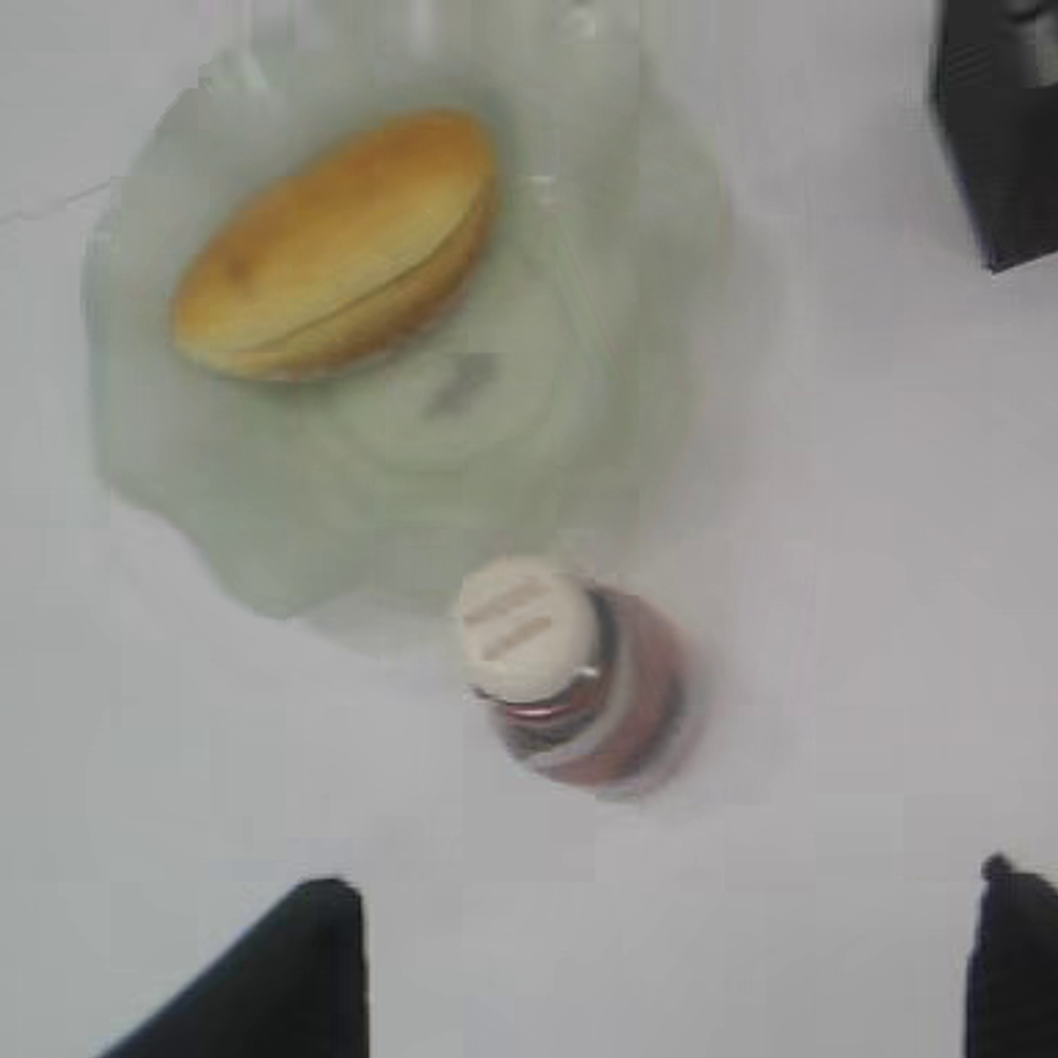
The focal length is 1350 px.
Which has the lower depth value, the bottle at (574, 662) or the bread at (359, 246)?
The bottle
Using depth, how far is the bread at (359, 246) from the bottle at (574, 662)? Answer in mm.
203 mm
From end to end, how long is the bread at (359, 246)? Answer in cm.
11.8 cm
